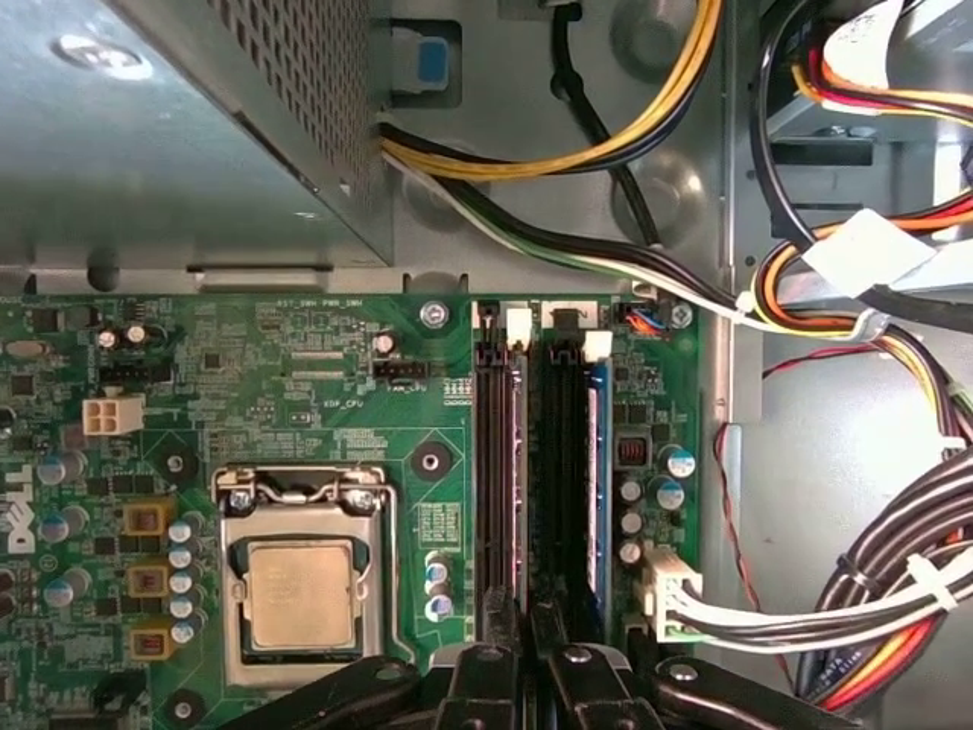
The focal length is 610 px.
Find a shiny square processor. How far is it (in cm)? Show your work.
Pixel: (298, 607)
Endpoints: (301, 540), (301, 651)
Apparent size = 651 - 540 = 111 px
Real size: about 3.3 cm
Depth = focal length * real size / apparent size = 610 * 3.3 / 111 = 18.1 cm
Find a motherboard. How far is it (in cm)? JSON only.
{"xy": [268, 490], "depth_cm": 17.6}
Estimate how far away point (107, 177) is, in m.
0.083
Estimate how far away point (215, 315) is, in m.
0.177
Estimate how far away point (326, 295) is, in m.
0.178
